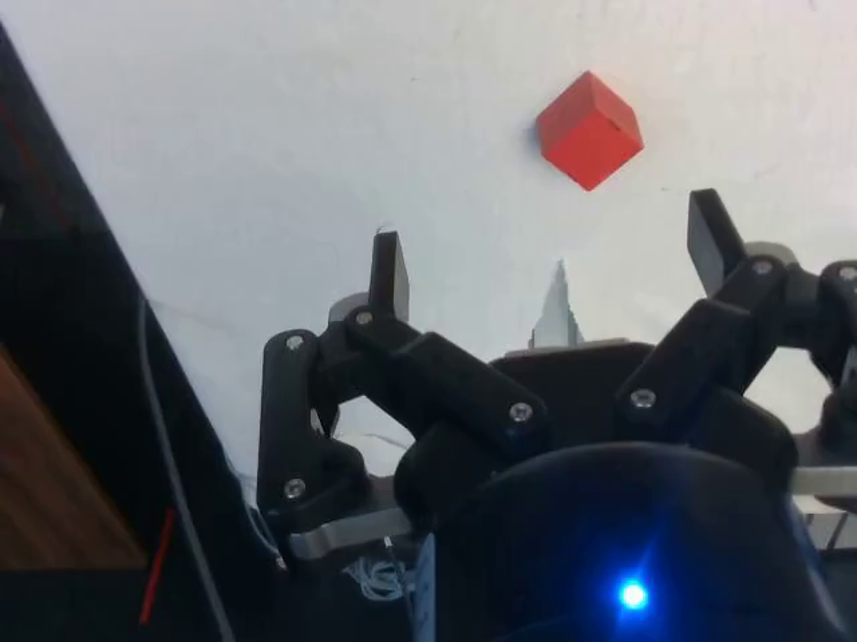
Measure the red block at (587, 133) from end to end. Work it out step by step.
Actual size ≈ 6.5 cm
Edges: (554, 164), (623, 101)
Size in pixels = √((623 − 554)² + (164 − 101)²) = 93 px
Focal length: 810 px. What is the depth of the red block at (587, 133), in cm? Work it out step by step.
Depth = focal length × actual size ÷ size in pixels = 810 × 6.5 ÷ 93 = 56.6 cm
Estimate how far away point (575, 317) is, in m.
0.744
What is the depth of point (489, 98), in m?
0.583
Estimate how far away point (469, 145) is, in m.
0.611
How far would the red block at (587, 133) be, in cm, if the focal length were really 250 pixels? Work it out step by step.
Depth = focal length × actual size ÷ size in pixels = 250 × 6.5 ÷ 93 = 17.5 cm
